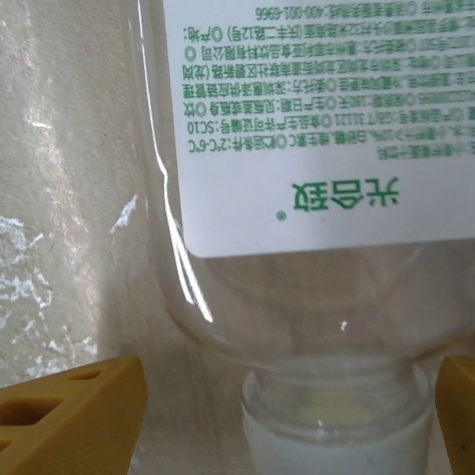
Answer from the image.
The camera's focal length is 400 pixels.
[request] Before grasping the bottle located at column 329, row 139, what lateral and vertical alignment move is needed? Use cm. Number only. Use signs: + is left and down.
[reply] -0.6, -5.7
